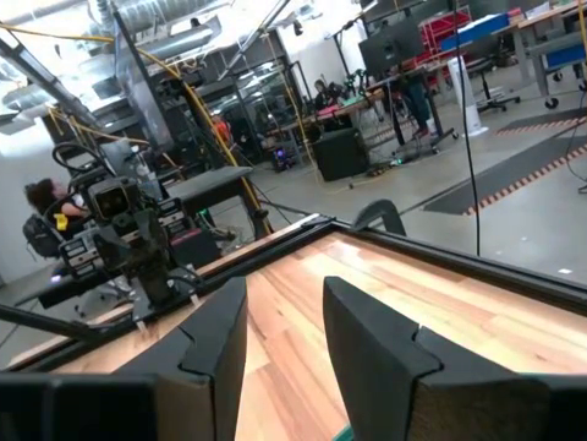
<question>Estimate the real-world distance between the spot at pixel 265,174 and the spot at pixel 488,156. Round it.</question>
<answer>2.73 metres</answer>
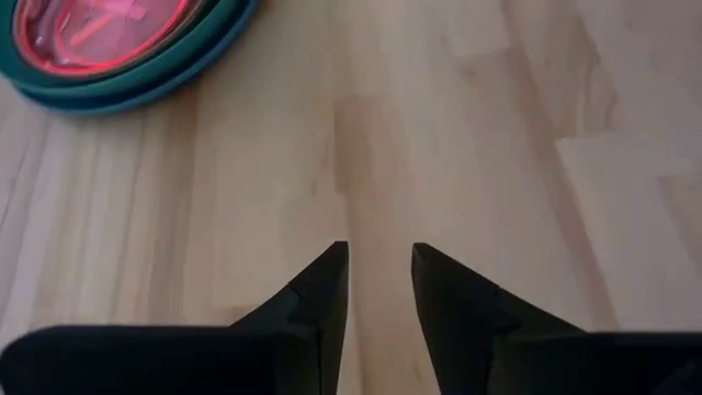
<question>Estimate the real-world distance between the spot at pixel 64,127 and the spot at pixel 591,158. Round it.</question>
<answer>0.41 metres</answer>
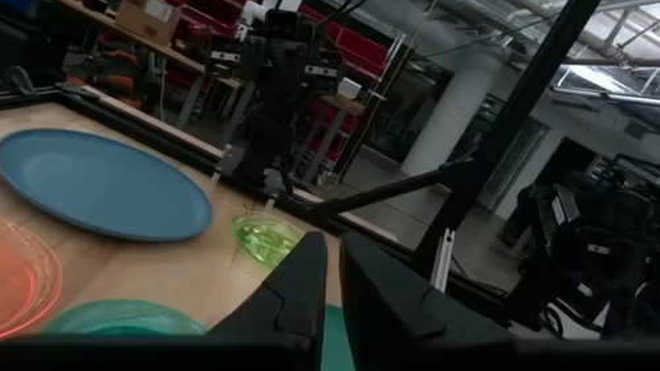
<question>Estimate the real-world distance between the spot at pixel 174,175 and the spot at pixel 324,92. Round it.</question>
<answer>0.27 metres</answer>
